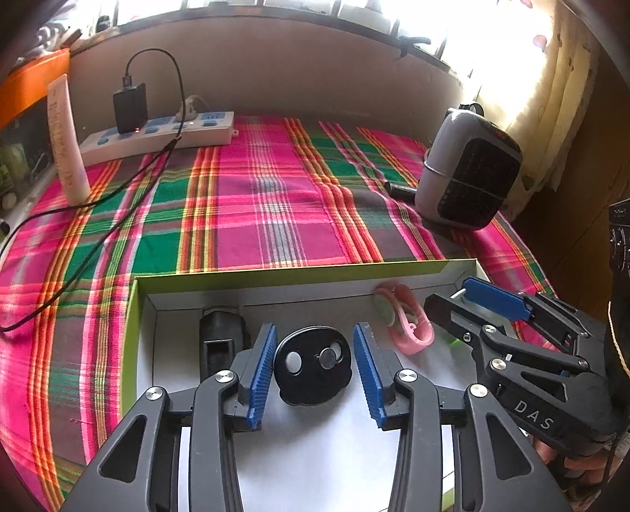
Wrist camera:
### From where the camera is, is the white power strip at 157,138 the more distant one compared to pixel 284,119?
nope

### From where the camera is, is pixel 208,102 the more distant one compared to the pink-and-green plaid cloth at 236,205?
yep

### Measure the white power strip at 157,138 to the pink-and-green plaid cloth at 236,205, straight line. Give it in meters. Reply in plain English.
The estimated distance from the pink-and-green plaid cloth at 236,205 to the white power strip at 157,138 is 0.171 m.

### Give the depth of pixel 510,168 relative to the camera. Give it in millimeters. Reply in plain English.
Seen from the camera, pixel 510,168 lies at a depth of 180 mm.

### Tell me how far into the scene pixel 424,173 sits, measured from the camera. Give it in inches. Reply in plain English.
Relative to the camera, pixel 424,173 sits at a depth of 8.6 in.

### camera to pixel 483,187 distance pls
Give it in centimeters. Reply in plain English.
Looking through the camera, pixel 483,187 is about 20.0 cm away.

